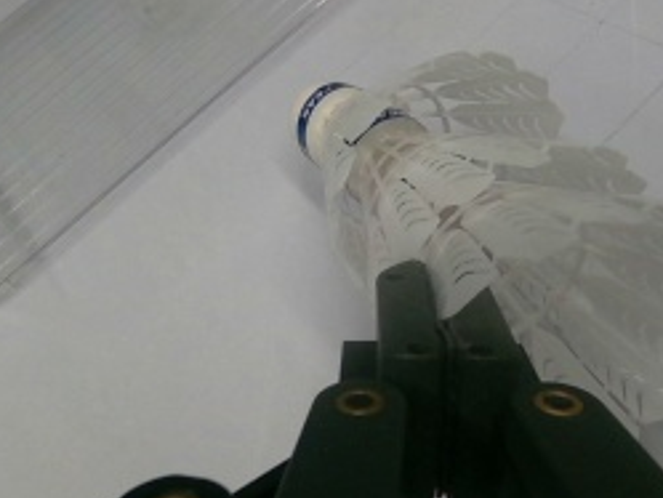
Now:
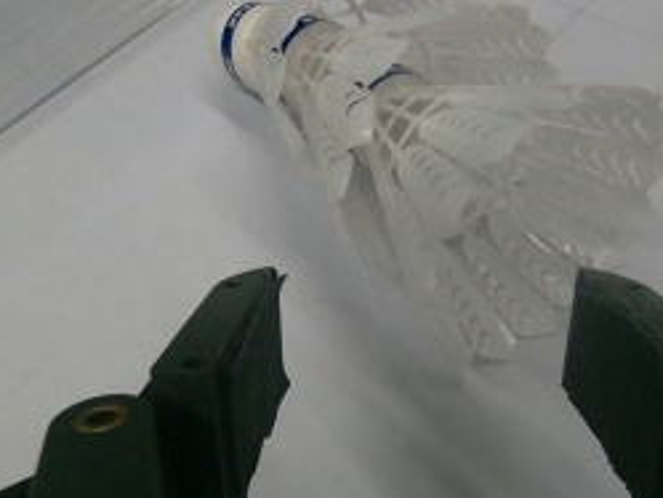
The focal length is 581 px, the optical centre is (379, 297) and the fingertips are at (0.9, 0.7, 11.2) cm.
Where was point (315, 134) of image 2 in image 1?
[371, 238]
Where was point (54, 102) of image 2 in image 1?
[151, 162]
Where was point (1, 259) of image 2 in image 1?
[104, 324]
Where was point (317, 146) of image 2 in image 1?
[370, 250]
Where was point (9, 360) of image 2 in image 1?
[108, 427]
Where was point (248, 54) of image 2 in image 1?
[323, 134]
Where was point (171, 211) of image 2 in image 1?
[246, 287]
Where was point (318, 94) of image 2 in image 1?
[383, 196]
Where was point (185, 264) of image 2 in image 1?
[257, 345]
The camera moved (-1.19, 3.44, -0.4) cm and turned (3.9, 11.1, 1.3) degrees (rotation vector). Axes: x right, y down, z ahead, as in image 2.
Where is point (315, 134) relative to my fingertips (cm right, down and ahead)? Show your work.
Match in image 1: (371, 238)
Lens distortion: small
Corrected for the turn = (371, 238) rotated by (-3.9, -11.1, -1.3) degrees = (256, 279)
Shift in y = 279 - 134 = 145 px
Pixels from centre = 279 - 297 = -18 px
Depth = (focal length × move down - pixels from centre × move ahead) / shift = (581 × 3.44 - (-18) × (-0.4)) / 145 = (1998.64 - 7.2) / 145 = 1991.44 / 145 = 13.7 cm
Right of the camera = (x - centre x) × depth / focal length = (315 - 379) × 13.7 / 581 = -1.5 cm
Down from the camera = (y - centre y) × depth / focal length = (134 - 297) × 13.7 / 581 = -3.8 cm
From the fingertips = (right, down, depth) - fingertips = (-1.5, -3.8, 13.7) - (0.9, 0.7, 11.2) = (-2.4, -4.5, 2.5) cm
Between the fingers? no
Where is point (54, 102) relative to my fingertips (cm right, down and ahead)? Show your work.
Match in image 1: (151, 162)
Lens distortion: small
Corrected for the turn = (151, 162) rotated by (-3.9, -11.1, -1.3) degrees = (10, 198)
Shift in y = 198 - 102 = 96 px
Pixels from centre = 198 - 297 = -99 px
Depth = (focal length × move down - pixels from centre × move ahead) / shift = (581 × 3.44 - (-99) × (-0.4)) / 96 = (1998.64 - 39.6) / 96 = 1959.04 / 96 = 20.4 cm
Right of the camera = (x - centre x) × depth / focal length = (54 - 379) × 20.4 / 581 = -11.4 cm
Down from the camera = (y - centre y) × depth / focal length = (102 - 297) × 20.4 / 581 = -6.8 cm
From the fingertips = (right, down, depth) - fingertips = (-11.4, -6.8, 20.4) - (0.9, 0.7, 11.2) = (-12.3, -7.5, 9.2) cm
Between the fingers? no
